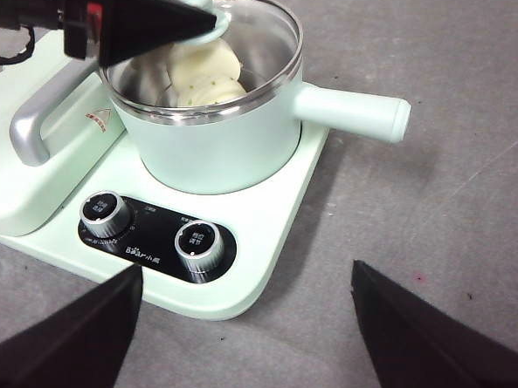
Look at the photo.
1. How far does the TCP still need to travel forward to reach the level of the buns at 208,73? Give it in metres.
about 0.239 metres
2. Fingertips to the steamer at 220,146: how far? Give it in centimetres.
about 17.1 centimetres
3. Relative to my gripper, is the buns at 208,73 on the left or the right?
left
